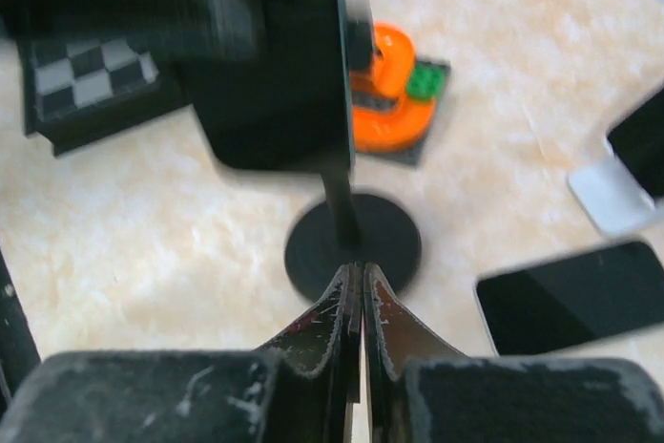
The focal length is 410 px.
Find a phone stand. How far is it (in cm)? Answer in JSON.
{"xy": [356, 227], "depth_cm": 32.4}
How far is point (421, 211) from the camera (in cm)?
36.7
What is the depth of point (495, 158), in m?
0.385
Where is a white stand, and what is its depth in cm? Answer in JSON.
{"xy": [620, 208], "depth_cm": 34.5}
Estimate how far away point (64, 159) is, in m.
0.425
